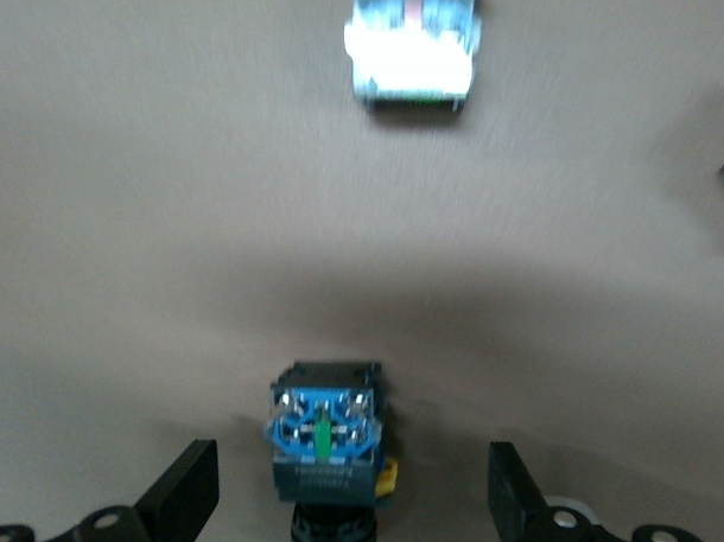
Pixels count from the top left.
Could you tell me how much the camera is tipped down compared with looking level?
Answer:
Roughly 80°.
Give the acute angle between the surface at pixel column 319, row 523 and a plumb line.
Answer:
Roughly 72°.
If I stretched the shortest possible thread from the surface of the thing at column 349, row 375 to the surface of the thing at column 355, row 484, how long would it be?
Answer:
Roughly 1.6 cm.
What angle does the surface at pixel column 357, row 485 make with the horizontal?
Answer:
Roughly 3°.
